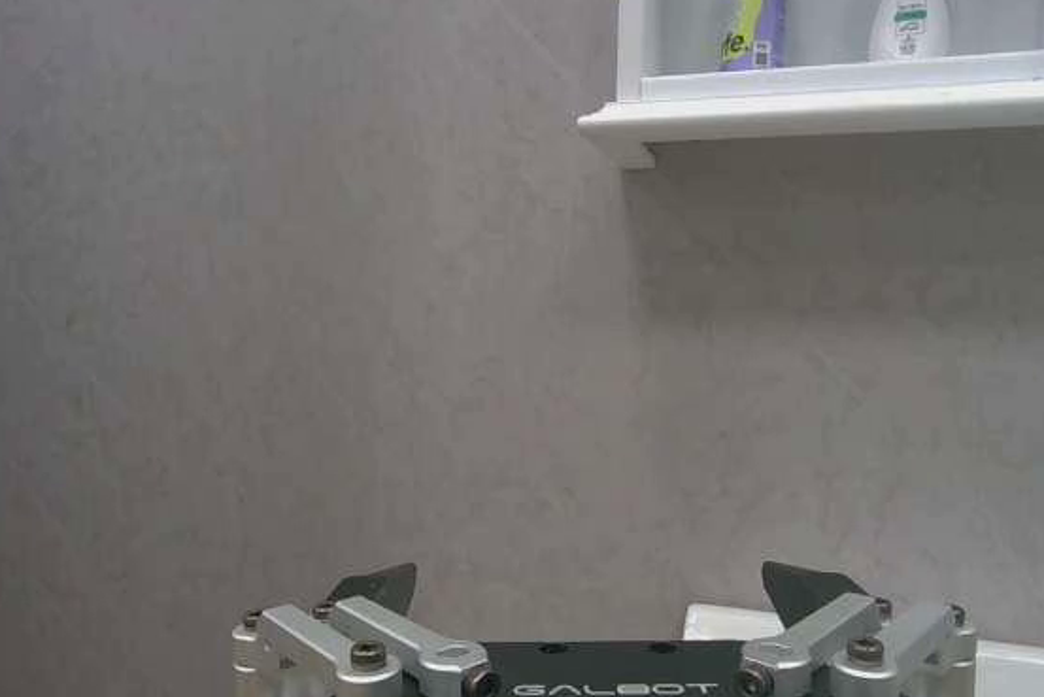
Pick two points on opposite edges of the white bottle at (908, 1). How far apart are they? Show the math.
True span ≈ 3.9 cm
Endpoints: (882, 1), (944, 1)
Span in the image = 944 − 882 = 62 px
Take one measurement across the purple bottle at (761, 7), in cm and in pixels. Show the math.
True span ≈ 3.8 cm
Endpoints: (728, 6), (783, 8)
Span in the image = √((783 − 728)² + (8 − 6)²) = 55 px
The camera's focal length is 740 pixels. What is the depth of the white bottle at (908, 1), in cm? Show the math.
Distance = focal length × true span / span in the image = 740 × 3.9 / 62 = 46.5 cm
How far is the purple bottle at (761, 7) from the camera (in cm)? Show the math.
Distance = focal length × true span / span in the image = 740 × 3.8 / 55 = 51.1 cm
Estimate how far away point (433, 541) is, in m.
0.715
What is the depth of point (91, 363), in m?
0.822
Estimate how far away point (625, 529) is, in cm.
65.1
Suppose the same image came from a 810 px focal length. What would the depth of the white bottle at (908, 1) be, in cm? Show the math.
Distance = focal length × true span / span in the image = 810 × 3.9 / 62 = 51.0 cm
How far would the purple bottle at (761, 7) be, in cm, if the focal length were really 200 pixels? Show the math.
Distance = focal length × true span / span in the image = 200 × 3.8 / 55 = 13.8 cm
